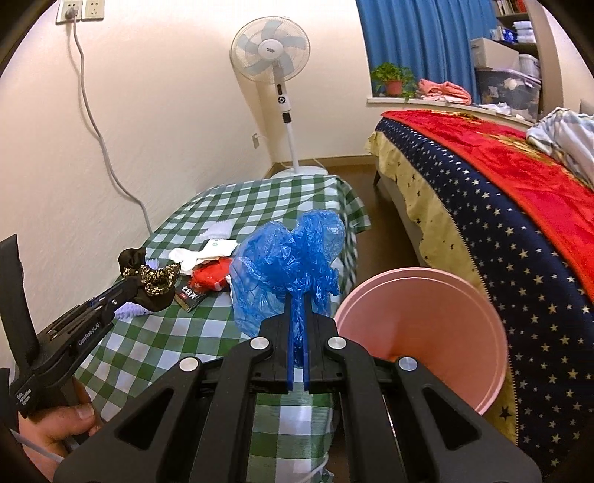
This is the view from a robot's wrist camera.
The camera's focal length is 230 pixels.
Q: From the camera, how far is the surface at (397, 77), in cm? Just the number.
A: 126.3
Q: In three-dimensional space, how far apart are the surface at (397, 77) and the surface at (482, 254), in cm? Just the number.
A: 169.8
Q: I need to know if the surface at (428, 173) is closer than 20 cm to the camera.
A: No
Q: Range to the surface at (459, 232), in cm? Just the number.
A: 33.0
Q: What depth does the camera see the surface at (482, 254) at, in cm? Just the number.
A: 26.2
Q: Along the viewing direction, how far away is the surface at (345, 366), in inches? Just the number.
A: 2.6
